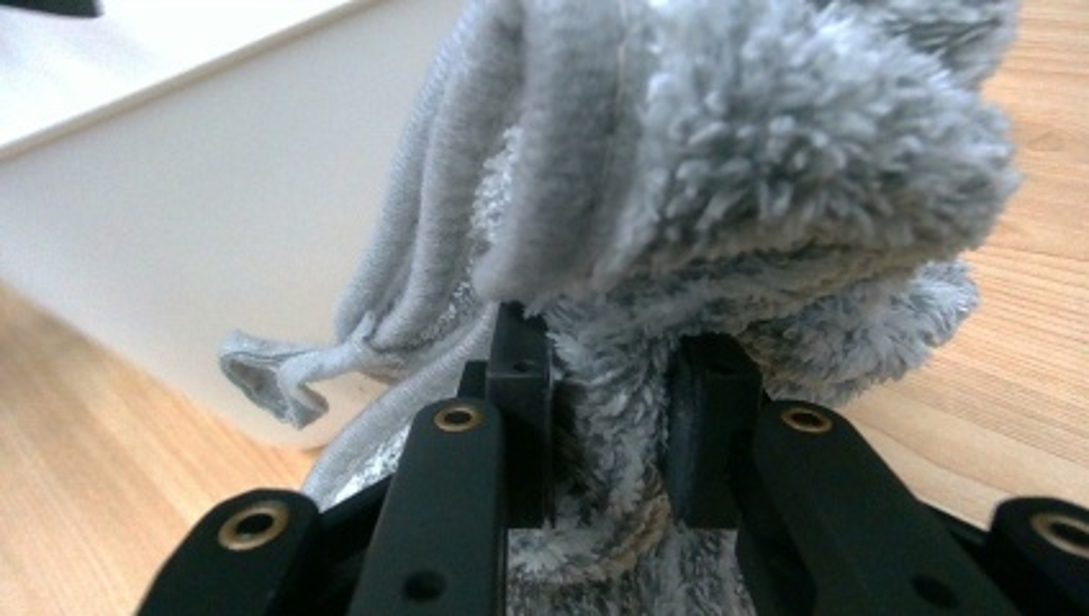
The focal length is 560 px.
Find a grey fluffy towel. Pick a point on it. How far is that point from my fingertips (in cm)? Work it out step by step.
Where the fingertips would meet: at (587, 340), depth ≈ 11.2 cm
Grey fluffy towel: at (689, 165), depth ≈ 6.9 cm
Ahead = object depth − fingertip depth = 6.9 − 11.2 = -4.3 cm
Right of the fingertips ≈ 0.9 cm
Down from the fingertips ≈ -2.4 cm
Total distance = √(ahead² + right² + down²) = √((-4.3)² + 0.9² + (-2.4)²) = 5.0 cm
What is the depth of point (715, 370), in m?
0.076
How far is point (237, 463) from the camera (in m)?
0.221
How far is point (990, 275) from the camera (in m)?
0.207
